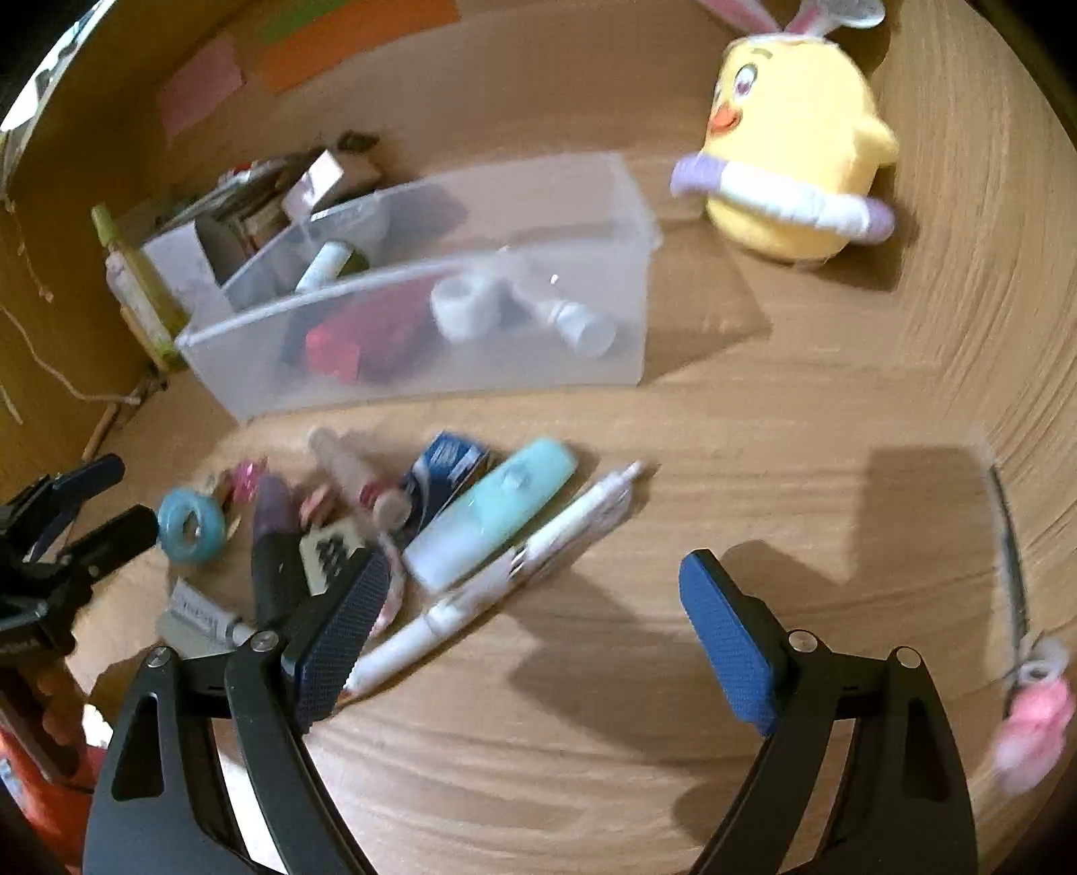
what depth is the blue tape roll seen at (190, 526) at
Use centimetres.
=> 16.4 centimetres
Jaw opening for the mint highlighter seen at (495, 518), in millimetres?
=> 25 millimetres
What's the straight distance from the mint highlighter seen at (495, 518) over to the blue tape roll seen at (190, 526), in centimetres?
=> 17.2 centimetres
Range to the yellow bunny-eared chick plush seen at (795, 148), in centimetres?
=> 15.3 centimetres
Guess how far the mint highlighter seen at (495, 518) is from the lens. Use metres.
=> 0.145 metres
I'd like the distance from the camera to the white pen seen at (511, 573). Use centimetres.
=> 13.4 centimetres
